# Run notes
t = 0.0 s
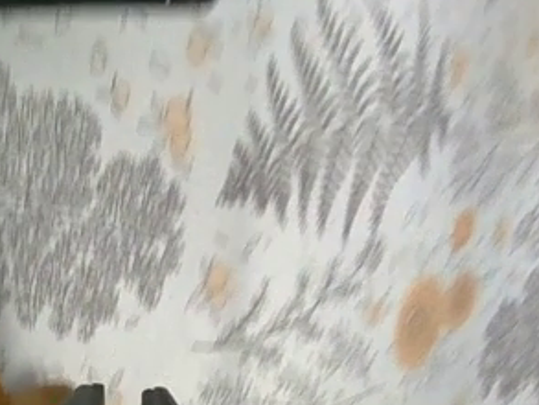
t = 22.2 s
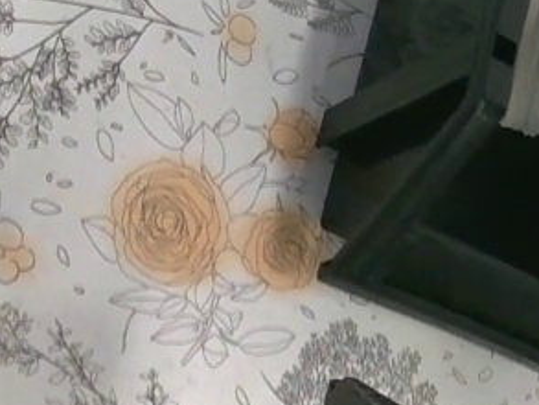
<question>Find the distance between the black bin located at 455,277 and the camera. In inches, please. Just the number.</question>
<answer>9.5</answer>
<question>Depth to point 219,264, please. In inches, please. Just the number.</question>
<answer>9.9</answer>
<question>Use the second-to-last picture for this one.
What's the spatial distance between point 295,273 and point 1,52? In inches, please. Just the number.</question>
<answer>6.2</answer>
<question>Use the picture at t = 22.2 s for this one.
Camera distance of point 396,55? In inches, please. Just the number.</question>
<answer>10.7</answer>
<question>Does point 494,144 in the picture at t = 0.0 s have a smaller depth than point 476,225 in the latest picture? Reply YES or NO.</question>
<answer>NO</answer>
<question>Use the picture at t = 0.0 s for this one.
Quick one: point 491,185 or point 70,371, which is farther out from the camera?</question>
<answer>point 491,185</answer>
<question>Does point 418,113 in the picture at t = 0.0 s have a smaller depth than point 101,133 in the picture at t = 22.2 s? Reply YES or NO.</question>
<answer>NO</answer>
